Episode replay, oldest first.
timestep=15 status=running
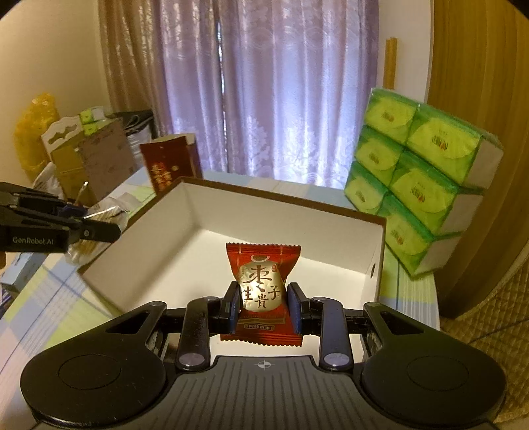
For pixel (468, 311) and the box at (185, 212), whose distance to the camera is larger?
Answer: That would be pixel (468, 311).
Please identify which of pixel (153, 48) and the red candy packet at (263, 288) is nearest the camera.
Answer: I'd say the red candy packet at (263, 288).
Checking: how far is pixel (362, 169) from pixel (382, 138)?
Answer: Around 8.5 cm.
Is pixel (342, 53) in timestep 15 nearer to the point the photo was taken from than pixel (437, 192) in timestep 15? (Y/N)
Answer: N.
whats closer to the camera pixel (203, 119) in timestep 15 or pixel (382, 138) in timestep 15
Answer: pixel (382, 138) in timestep 15
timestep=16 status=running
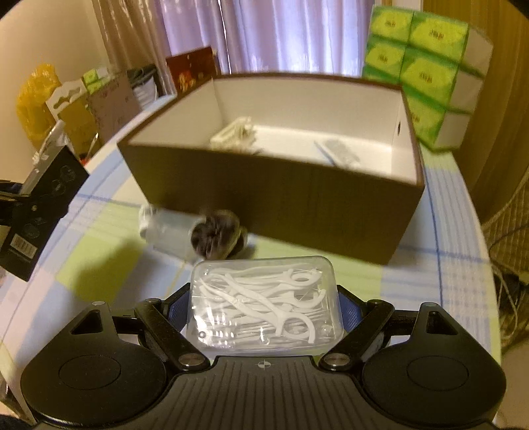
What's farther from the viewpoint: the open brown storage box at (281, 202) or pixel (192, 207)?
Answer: It's pixel (192, 207).
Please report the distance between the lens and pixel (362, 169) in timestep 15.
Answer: 47.5 cm, roughly.
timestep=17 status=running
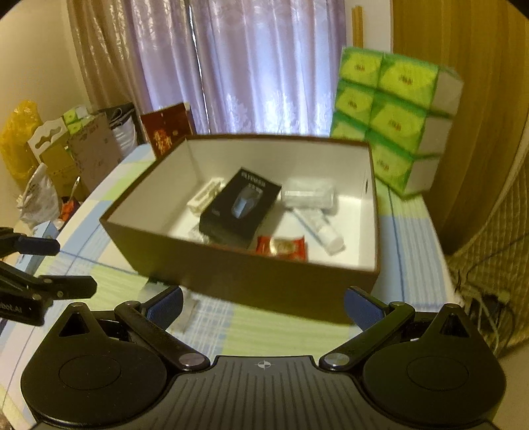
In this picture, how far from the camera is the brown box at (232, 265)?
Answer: Maybe 24.2 cm.
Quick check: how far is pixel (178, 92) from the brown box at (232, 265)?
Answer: I'd say 152.1 cm.
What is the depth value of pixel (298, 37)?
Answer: It's 102.5 cm away.
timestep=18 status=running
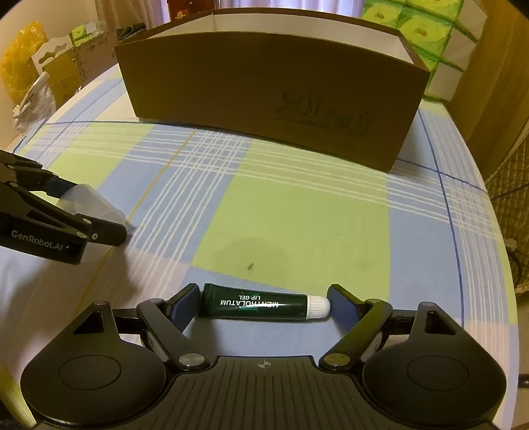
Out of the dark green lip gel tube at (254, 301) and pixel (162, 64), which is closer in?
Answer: The dark green lip gel tube at (254, 301) is nearer.
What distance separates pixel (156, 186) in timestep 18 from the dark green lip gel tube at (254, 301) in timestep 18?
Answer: Roughly 15.7 cm.
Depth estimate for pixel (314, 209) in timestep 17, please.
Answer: Depth: 40.6 cm.
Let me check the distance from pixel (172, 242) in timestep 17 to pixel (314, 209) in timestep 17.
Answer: My estimate is 24.3 cm.
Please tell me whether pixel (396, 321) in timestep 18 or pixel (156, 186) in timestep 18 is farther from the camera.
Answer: Pixel (156, 186) in timestep 18, I'd say.
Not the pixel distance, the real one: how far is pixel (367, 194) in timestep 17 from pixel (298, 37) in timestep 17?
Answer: About 118.8 cm apart.
